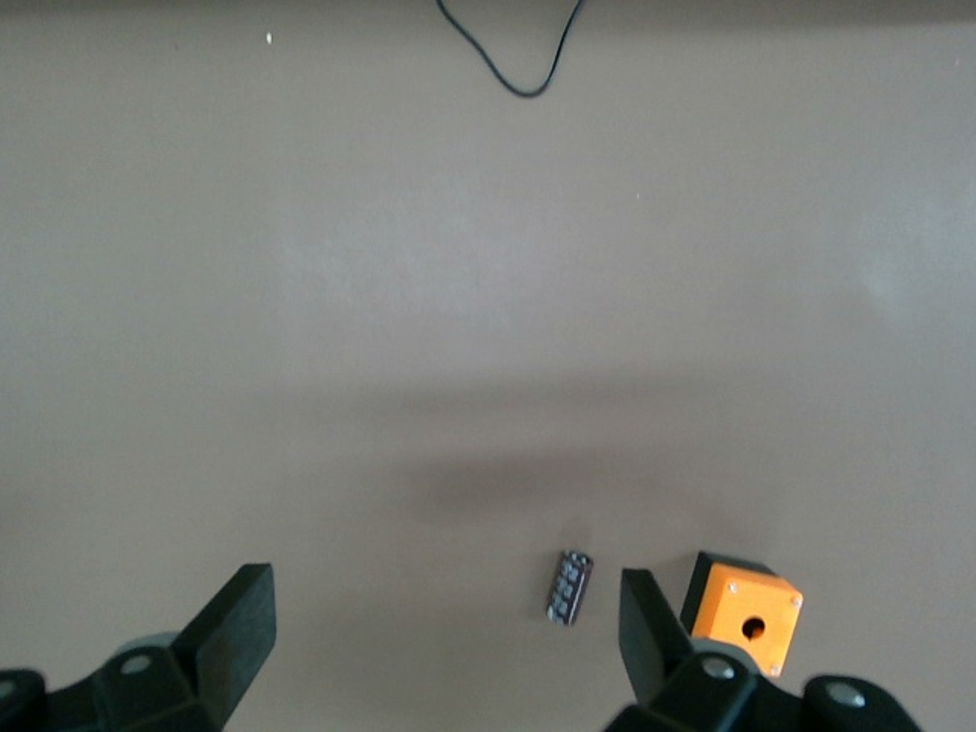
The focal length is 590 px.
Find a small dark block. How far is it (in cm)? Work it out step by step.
Pixel: (571, 587)
Edges: (557, 622), (579, 552)
Apparent span = sqrt((579 - 557)^2 + (622 - 552)^2) = 73 px
Actual span: about 6.7 cm
Depth = focal length * actual span / apparent span = 590 * 6.7 / 73 = 54.2 cm
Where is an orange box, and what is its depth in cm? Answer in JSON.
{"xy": [744, 613], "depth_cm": 51.2}
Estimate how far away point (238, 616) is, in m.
0.128
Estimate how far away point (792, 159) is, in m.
0.538
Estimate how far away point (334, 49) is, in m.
0.512
